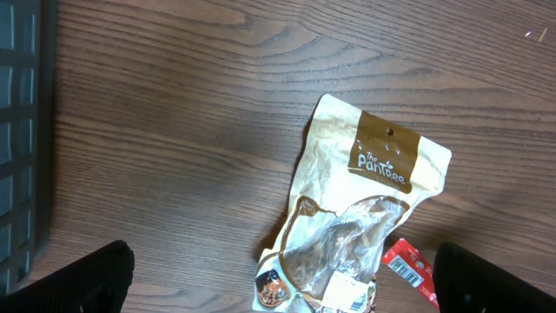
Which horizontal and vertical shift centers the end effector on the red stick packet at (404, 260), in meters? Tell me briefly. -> Roughly 0.134 meters to the right and 0.159 meters down.
